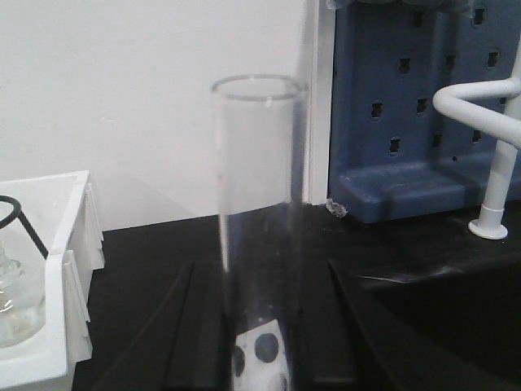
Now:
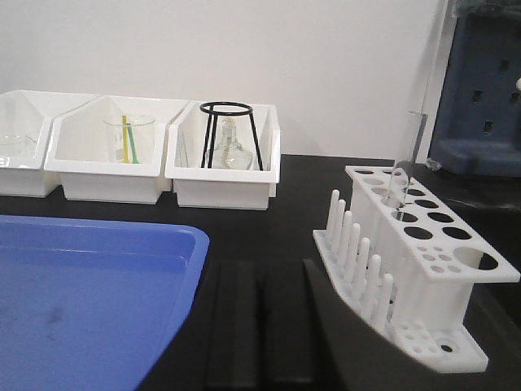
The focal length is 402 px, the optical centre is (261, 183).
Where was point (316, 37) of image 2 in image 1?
[138, 54]
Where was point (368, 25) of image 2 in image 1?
[213, 29]
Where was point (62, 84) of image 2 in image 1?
out of view
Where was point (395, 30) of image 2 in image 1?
[254, 32]
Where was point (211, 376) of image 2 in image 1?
on the gripper
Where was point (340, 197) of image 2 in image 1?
hidden
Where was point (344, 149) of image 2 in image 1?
[218, 203]
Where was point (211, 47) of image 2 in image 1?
out of view
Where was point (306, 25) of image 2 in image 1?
[117, 38]
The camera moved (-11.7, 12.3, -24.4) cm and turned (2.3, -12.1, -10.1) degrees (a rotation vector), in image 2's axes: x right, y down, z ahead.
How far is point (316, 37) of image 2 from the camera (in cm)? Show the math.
In image 1: (138, 54)
Lens distortion: small
With the camera's turn undone = (138, 54) rotated by (-2.3, 12.1, 10.1) degrees = (249, 64)
Shift in x = 249 − 316 = -67 px
Pixels from centre = 249 − 261 = -12 px
Depth = (focal length × move right − pixels from centre × move ahead) / shift = (402 × (-11.7) − (-12) × (-24.4)) / (-67) = (-4703.4 − 292.8) / (-67) = -4996.2 / (-67) = 74.6 cm
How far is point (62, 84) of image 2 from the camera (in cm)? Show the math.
In image 1: out of view, so can't triangulate
Depth by eye ≈ 79.2 cm
